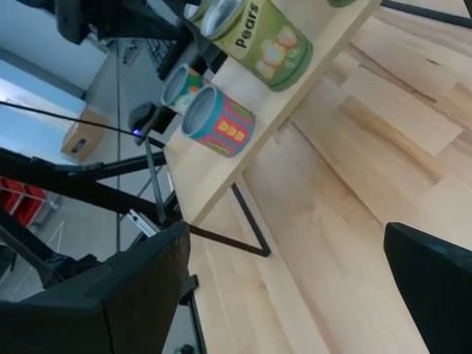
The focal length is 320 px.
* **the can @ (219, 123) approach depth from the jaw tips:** 24 cm
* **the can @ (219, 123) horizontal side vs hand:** Left
